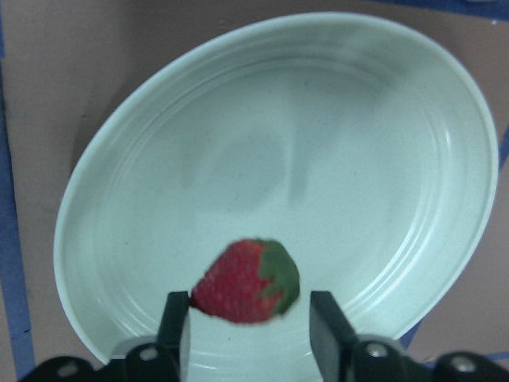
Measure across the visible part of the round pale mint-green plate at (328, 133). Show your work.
True size: about 18.8 cm
Opposite edges: (70, 321), (478, 89)
Size in the image = sqrt((478 - 70)^2 + (321 - 89)^2) = 469 px
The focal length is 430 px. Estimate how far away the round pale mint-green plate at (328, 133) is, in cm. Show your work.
Depth = focal length * true size / size in the image = 430 * 18.8 / 469 = 17.2 cm
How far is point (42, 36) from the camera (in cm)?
14.7
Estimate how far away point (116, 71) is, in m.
0.157
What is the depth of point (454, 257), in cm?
22.4
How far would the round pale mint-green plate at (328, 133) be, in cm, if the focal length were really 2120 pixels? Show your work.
Depth = focal length * true size / size in the image = 2120 * 18.8 / 469 = 85.0 cm
